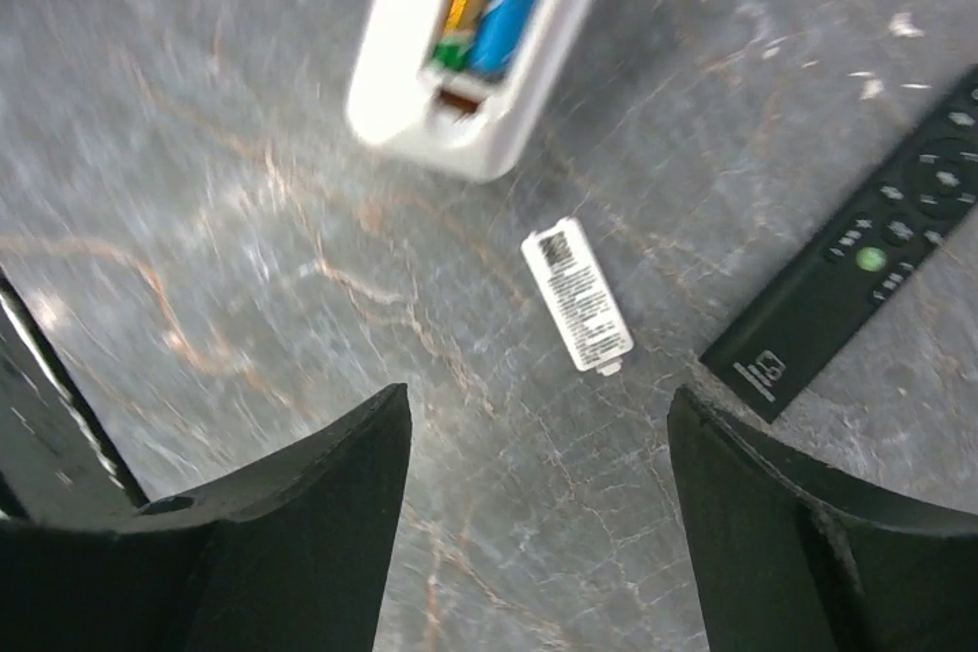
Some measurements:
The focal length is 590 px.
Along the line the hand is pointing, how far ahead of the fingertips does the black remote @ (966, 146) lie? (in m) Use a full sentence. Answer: The approach depth from the fingertips to the black remote @ (966, 146) is about 0.106 m.
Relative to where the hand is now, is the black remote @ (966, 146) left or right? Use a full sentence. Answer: With respect to the fingers, the black remote @ (966, 146) is located on the right.
